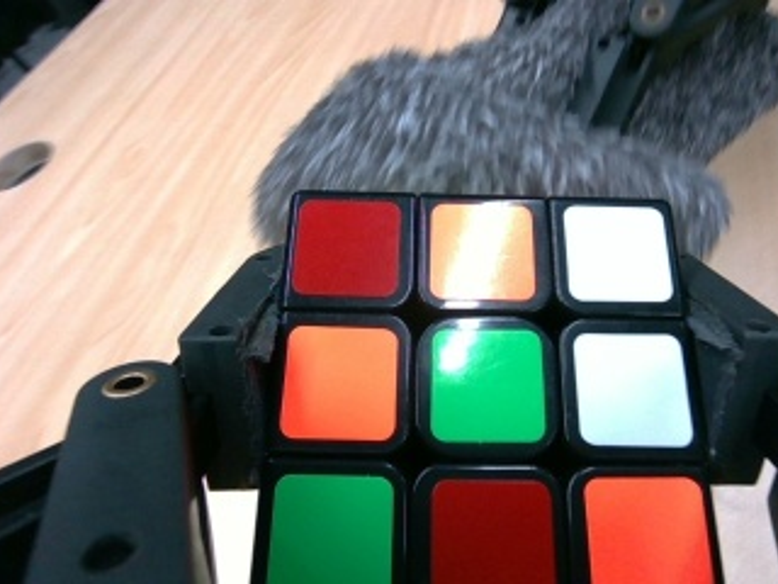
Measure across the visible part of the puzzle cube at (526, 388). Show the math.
True span: about 5.8 cm
Opposite edges: (271, 388), (694, 388)
Span in the image = 694 - 271 = 423 px
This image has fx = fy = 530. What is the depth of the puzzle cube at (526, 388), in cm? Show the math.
Distance = focal length * true span / span in the image = 530 * 5.8 / 423 = 7.3 cm
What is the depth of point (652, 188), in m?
0.112
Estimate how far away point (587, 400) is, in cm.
7.1
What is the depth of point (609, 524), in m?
0.064
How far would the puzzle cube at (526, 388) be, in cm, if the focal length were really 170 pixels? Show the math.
Distance = focal length * true span / span in the image = 170 * 5.8 / 423 = 2.3 cm
